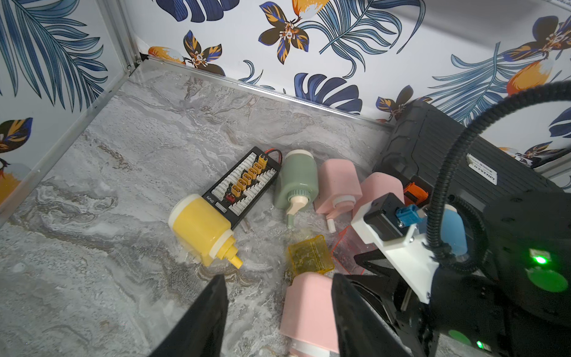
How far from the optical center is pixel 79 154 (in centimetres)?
31.5

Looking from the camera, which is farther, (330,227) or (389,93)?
(389,93)

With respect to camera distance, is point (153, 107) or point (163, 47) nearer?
point (153, 107)

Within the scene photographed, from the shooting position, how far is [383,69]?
18.92 inches

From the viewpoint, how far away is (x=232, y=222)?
307mm

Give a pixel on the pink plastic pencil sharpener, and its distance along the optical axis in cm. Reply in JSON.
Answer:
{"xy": [308, 311], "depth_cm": 22.5}

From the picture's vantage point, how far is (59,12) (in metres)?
0.31

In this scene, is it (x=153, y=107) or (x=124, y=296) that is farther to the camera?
(x=153, y=107)

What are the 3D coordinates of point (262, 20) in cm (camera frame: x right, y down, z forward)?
(-5.0, -31.0, 41.8)

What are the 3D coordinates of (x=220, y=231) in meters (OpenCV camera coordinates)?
(-0.075, 0.056, 0.236)

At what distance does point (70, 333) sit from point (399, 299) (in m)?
0.35

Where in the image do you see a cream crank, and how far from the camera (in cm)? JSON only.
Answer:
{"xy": [298, 201], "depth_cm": 30.0}

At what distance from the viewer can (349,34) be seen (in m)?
0.43

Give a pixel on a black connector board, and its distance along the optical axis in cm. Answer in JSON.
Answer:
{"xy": [244, 183], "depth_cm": 33.6}

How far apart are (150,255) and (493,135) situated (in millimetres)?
879

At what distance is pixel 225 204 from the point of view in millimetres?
320

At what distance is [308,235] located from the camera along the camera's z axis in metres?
0.35

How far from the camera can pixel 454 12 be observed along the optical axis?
0.38 metres

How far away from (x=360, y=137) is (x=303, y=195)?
28.6 cm

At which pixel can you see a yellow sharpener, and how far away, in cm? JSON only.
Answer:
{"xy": [203, 232], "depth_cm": 23.0}

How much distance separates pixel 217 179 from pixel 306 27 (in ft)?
1.13
